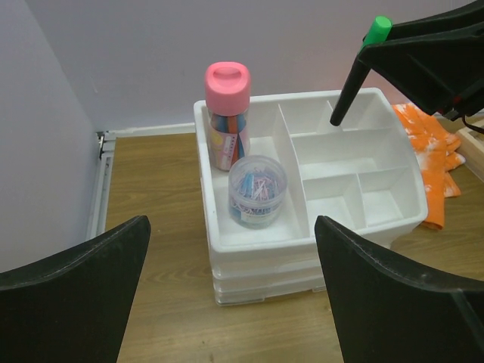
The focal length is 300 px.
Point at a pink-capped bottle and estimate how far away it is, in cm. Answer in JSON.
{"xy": [228, 79], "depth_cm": 25.9}
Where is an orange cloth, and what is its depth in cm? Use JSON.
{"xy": [435, 145], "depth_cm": 60.4}
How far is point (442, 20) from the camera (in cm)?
23.9
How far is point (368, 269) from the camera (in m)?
0.088
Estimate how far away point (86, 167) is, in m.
0.596
